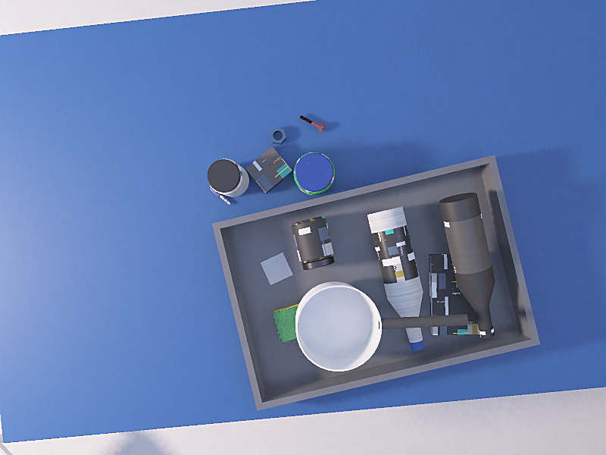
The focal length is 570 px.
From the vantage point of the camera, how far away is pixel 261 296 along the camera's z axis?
125.0 cm

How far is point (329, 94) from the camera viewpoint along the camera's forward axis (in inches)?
49.06

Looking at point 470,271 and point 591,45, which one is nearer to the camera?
point 470,271

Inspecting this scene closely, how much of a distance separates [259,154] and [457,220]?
44.7 centimetres

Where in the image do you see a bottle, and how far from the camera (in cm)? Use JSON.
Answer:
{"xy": [398, 267], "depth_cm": 116.7}

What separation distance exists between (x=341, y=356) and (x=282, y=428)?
105.2 centimetres

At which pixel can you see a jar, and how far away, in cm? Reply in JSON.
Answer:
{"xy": [313, 174], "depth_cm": 114.6}

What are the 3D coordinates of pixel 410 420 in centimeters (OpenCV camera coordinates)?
(40.3, 72.0, 211.9)

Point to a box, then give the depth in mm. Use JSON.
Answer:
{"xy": [269, 170], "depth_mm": 1223}

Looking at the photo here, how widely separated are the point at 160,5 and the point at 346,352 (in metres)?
1.563

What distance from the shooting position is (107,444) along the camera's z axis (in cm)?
214.6

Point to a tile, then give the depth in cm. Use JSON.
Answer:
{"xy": [276, 268], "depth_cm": 124.7}

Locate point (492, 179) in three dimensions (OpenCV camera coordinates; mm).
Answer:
(392, -99, 1170)

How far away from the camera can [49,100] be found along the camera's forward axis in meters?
1.261

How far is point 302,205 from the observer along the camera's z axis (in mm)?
1175

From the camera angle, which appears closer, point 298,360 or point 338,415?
point 298,360

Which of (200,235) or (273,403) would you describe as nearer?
(273,403)

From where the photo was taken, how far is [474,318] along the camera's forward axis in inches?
47.88

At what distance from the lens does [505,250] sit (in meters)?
1.198

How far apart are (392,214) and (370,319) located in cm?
23.0

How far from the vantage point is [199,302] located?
125.6cm
